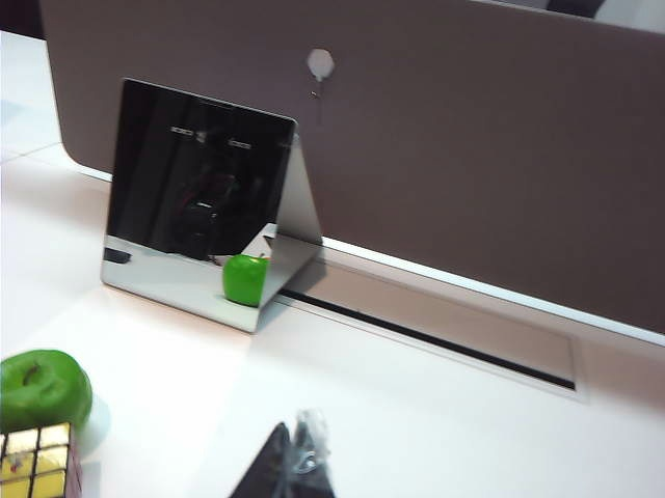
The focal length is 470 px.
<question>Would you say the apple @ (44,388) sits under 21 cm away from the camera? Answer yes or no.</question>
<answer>no</answer>
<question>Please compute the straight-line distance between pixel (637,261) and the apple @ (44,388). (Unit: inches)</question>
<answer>~24.2 in</answer>
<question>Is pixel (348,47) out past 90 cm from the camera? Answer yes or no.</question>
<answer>no</answer>
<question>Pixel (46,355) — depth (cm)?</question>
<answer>36.2 cm, roughly.</answer>
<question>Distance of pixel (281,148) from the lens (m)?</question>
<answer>Maybe 0.463 m.</answer>
